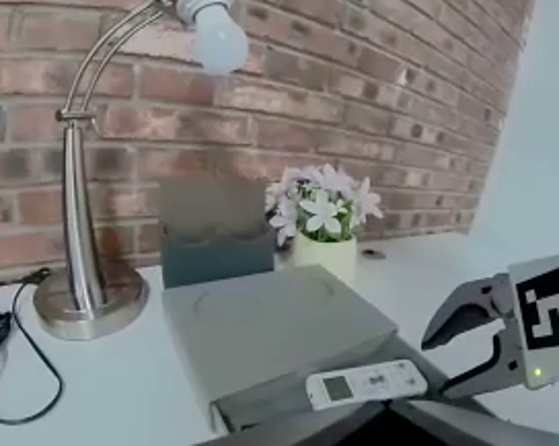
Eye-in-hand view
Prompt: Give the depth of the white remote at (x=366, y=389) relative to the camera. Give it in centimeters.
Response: approximately 28.6 cm

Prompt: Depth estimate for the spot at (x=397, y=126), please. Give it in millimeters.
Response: approximately 670 mm

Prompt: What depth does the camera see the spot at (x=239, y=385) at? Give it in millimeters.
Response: approximately 267 mm

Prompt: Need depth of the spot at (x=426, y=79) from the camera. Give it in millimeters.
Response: approximately 651 mm

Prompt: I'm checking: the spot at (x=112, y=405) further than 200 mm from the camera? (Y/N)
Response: Y

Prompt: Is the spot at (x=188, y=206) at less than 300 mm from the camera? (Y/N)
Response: N

